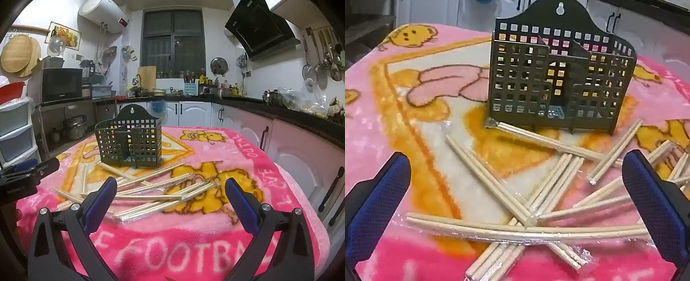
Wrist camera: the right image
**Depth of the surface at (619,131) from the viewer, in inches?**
13.7in

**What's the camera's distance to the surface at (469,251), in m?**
0.179m

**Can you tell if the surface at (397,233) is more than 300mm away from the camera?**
no

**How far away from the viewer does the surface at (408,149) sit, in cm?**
25.7cm

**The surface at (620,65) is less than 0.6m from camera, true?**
yes

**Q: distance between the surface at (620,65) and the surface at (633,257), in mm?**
217mm

